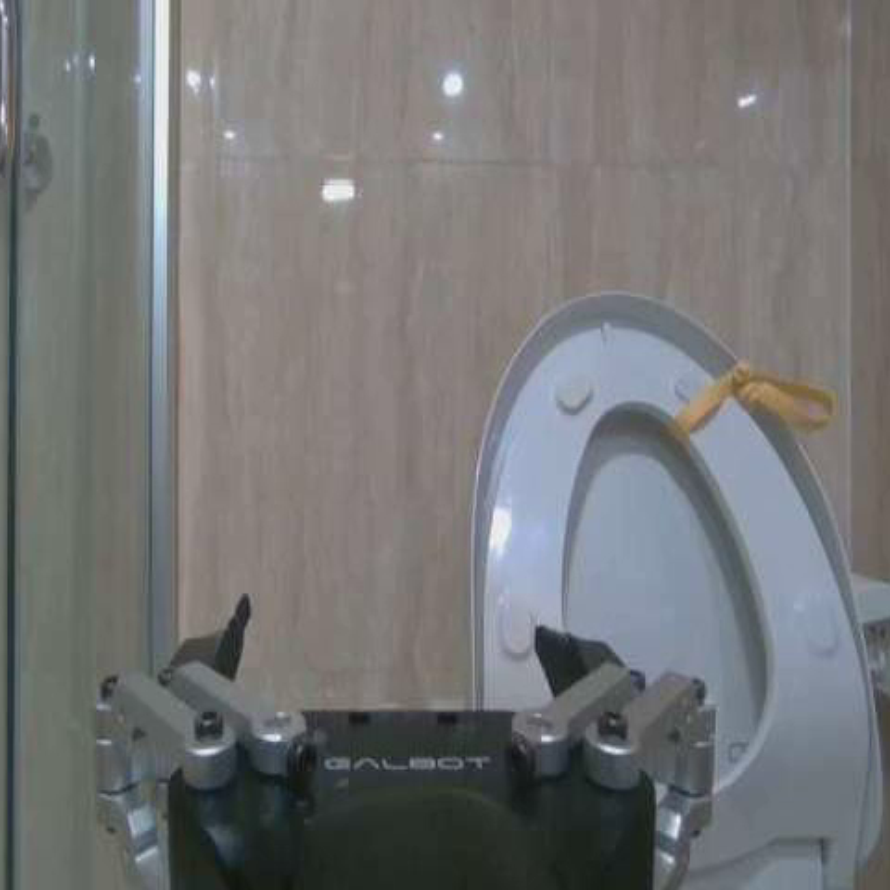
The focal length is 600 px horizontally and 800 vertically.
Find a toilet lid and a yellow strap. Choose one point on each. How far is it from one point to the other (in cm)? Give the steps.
Toilet lid: pixel (690, 551), depth ≈ 66.7 cm
Yellow strap: pixel (805, 406), depth ≈ 63.5 cm
Difference in the image plane ≈ 16.1 cm
Depth difference = 66.7 - 63.5 = 3.2 cm
Total distance = √(difference in the image plane² + depth difference²) = √(16.1² + 3.2²) = 16.4 cm
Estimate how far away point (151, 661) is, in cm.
88.0
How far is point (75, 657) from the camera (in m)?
0.67
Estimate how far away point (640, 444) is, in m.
0.69
